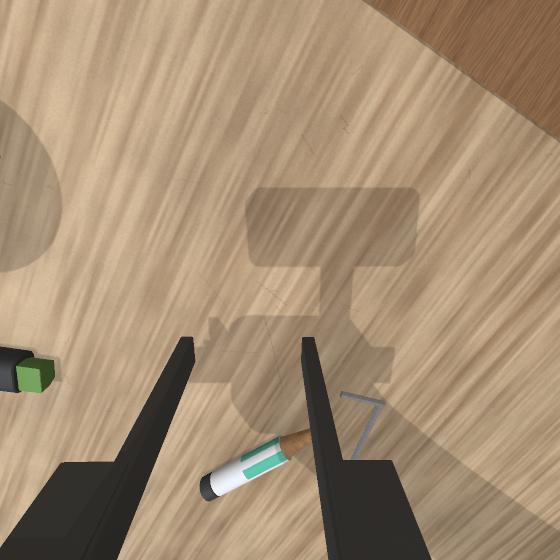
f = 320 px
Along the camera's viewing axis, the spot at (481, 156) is thirteen centimetres out.
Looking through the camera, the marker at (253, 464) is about eighteen centimetres away.
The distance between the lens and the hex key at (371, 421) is eighteen centimetres.
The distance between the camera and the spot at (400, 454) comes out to nineteen centimetres.
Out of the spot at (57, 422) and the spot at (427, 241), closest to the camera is the spot at (427, 241).
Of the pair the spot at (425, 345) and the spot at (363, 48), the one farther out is the spot at (425, 345).
